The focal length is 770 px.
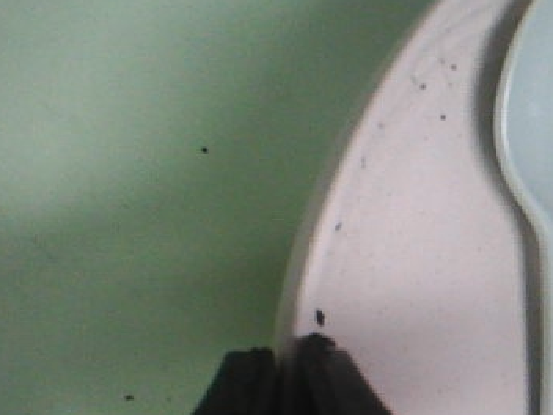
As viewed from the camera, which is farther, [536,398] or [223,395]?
[536,398]

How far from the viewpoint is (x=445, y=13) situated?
151 mm

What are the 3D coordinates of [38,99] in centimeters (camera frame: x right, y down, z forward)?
(-6.1, -2.7, 19.8)

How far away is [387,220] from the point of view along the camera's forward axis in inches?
6.55

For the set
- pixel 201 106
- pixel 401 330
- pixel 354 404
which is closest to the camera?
pixel 354 404

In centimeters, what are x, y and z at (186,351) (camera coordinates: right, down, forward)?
(-2.4, 3.9, 20.6)

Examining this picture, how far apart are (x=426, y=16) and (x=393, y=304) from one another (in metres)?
0.061

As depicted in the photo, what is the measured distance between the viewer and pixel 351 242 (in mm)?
158

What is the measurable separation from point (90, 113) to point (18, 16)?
0.030 meters

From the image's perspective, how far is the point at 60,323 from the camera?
19.2 centimetres

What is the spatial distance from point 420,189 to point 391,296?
0.025 meters

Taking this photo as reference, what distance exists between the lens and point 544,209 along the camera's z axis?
18.9 cm

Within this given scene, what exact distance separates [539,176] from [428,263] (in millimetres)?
38

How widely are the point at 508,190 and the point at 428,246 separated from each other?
3.0cm

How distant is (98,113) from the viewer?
0.205 metres

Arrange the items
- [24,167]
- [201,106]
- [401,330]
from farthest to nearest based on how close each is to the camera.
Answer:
[201,106] > [24,167] > [401,330]

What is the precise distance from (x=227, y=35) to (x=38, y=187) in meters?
0.072

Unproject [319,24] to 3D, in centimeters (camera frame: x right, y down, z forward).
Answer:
(1.4, -5.8, 24.4)

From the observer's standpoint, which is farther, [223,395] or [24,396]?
[24,396]

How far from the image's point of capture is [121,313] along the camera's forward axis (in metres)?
0.199

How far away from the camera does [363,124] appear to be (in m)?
0.135

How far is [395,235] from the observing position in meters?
0.168

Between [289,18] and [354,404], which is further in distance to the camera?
[289,18]
